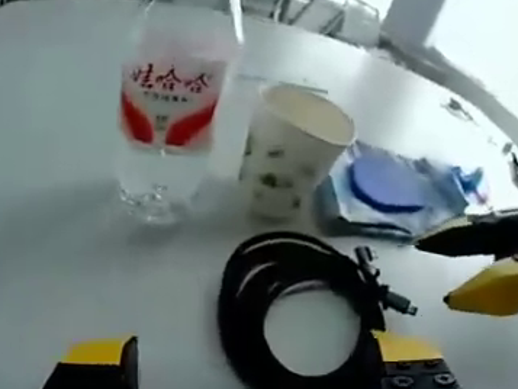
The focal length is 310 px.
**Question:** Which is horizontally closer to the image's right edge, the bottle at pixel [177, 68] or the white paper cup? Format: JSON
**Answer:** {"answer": "the white paper cup"}

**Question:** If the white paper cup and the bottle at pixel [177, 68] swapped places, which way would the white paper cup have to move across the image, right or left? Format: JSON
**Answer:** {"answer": "left"}

